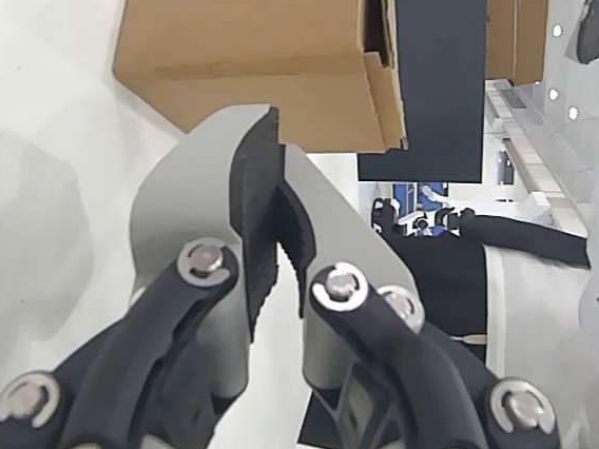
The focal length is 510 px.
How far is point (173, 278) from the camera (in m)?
0.078
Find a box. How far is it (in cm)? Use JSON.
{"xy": [517, 10], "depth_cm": 112.6}
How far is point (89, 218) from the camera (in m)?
0.151
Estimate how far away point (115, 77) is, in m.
0.163
